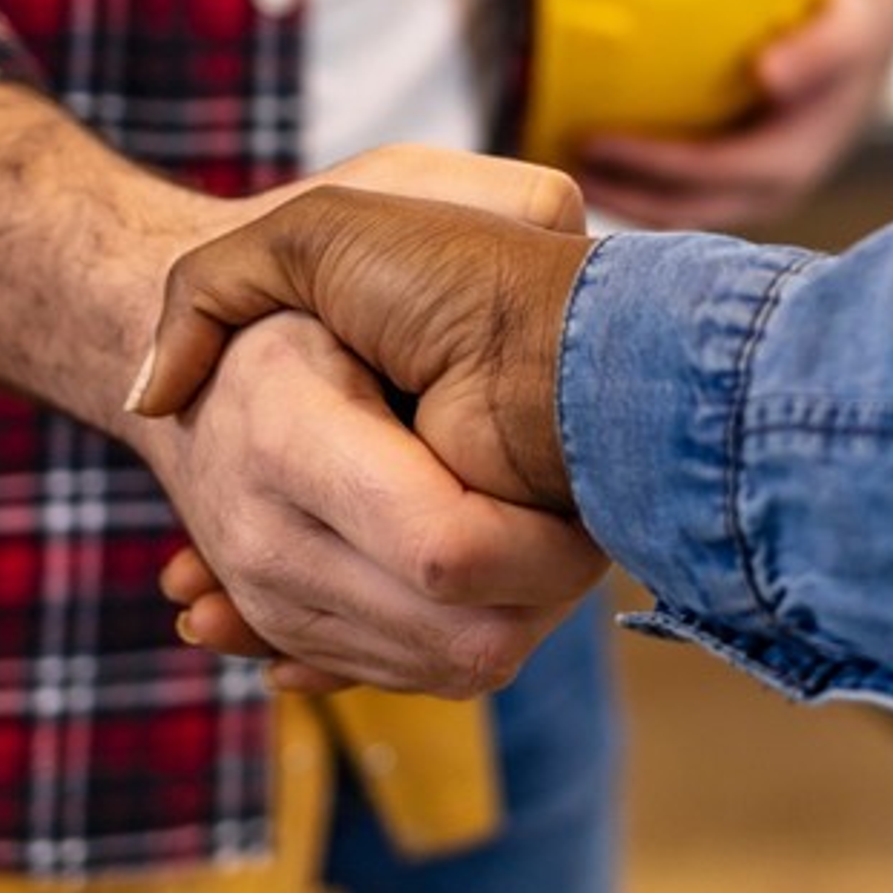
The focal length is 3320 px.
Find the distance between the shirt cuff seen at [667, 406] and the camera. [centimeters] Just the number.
85.1
